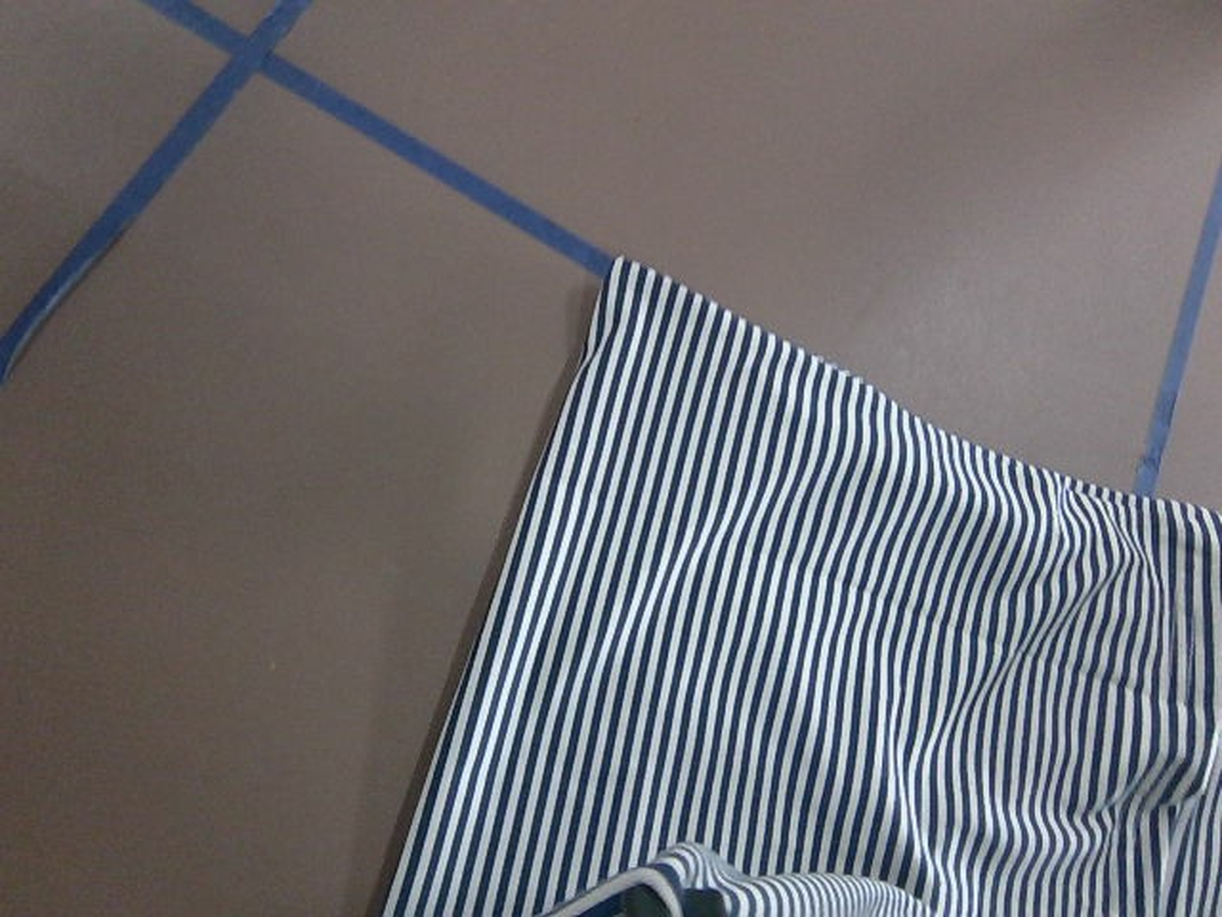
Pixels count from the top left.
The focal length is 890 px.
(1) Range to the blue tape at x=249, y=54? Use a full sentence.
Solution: The blue tape at x=249, y=54 is at a depth of 33.2 cm.
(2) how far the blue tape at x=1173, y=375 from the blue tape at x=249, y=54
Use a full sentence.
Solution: The distance of the blue tape at x=1173, y=375 from the blue tape at x=249, y=54 is about 41.0 cm.
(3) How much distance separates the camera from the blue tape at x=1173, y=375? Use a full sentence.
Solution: From the viewpoint of this photo, the blue tape at x=1173, y=375 is 39.9 cm away.
